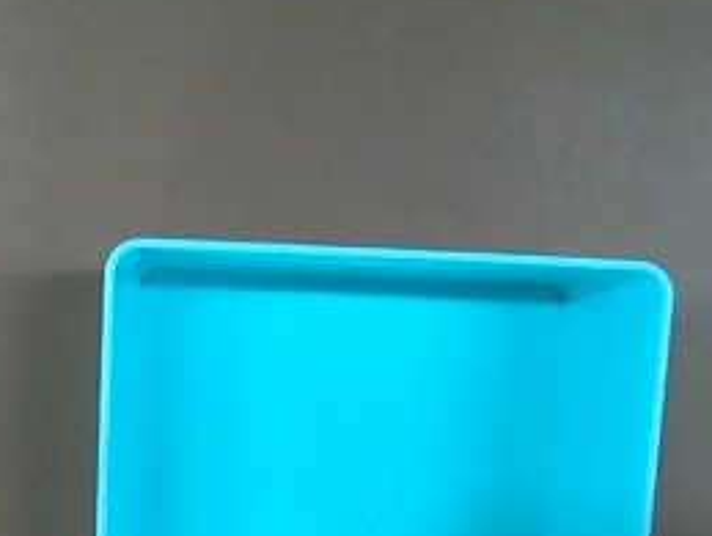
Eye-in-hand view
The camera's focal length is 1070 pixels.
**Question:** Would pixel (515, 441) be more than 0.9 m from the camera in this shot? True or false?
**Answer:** False.

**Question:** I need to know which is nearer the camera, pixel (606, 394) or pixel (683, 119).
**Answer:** pixel (606, 394)

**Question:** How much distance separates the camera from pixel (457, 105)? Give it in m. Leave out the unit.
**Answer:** 0.572

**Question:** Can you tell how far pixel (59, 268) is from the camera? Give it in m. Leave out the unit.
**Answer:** 0.537

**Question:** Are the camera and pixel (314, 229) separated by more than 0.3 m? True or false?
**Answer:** True.

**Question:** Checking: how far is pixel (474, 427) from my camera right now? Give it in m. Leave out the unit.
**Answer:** 0.568

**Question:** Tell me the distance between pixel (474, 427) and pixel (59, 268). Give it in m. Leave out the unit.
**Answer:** 0.232

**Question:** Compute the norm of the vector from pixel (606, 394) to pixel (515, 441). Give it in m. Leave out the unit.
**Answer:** 0.075

